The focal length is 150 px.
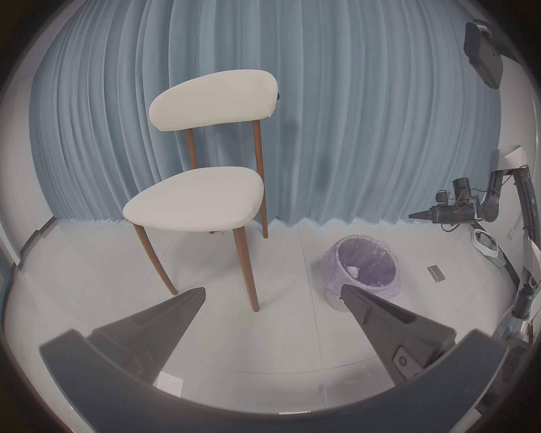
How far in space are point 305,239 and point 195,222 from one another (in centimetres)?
68.1

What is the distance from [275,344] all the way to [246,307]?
0.585 feet

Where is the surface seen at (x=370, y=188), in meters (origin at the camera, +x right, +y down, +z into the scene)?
(0.651, -0.187, 0.832)

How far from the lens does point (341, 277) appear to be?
15.42 inches

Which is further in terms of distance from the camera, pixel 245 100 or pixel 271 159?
pixel 271 159

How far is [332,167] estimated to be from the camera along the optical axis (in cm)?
69.1

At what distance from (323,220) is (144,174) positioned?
1.162m

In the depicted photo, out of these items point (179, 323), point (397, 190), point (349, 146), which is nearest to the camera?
point (179, 323)

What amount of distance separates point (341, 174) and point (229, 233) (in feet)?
2.474

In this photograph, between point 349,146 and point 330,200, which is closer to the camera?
point 349,146

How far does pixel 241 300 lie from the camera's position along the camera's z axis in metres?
0.540

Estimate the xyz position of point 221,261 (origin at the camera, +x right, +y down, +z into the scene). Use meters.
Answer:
(-0.249, 0.227, 0.701)

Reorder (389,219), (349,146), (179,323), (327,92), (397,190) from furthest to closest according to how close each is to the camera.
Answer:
(389,219)
(397,190)
(349,146)
(327,92)
(179,323)

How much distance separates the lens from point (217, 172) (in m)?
0.474

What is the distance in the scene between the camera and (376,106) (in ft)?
1.681

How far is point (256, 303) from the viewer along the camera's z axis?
0.468 m

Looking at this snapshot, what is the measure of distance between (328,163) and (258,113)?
1.467 feet

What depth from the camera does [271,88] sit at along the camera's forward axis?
349 mm

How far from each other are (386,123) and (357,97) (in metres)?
0.230

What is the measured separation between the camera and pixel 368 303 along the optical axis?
0.207ft

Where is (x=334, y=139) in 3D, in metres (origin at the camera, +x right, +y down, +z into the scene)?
(0.306, -0.371, 0.620)

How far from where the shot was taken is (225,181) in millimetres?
406

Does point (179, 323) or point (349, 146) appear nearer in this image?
point (179, 323)
